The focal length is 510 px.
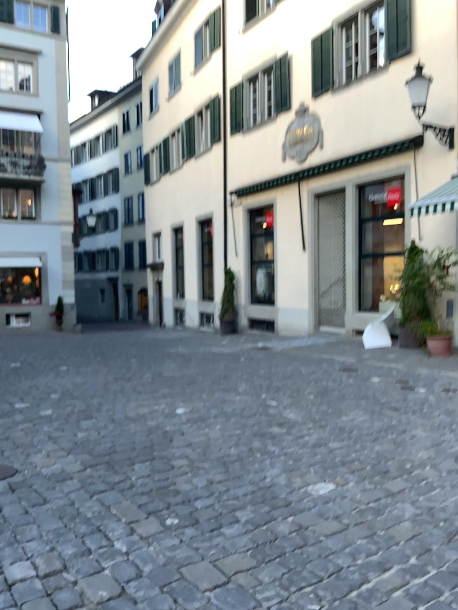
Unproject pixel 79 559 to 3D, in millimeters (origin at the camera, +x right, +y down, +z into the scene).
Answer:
(-685, 1202, 2357)

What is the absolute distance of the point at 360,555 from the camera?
2.43m

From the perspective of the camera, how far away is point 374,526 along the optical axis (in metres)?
2.71

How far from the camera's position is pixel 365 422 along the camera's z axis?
181 inches

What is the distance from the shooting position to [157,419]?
4.72m

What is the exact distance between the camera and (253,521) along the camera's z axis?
2744 mm

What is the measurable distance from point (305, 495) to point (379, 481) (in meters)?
0.56

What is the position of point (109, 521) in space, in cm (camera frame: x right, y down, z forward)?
(-63, 119, 273)

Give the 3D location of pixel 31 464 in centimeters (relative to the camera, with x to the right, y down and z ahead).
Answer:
(-137, 116, 357)

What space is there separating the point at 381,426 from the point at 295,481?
1476 millimetres

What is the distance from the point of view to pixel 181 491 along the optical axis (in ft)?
10.3

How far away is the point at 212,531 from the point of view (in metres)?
2.64

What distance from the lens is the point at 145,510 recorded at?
9.44 ft

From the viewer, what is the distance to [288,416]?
15.7 feet
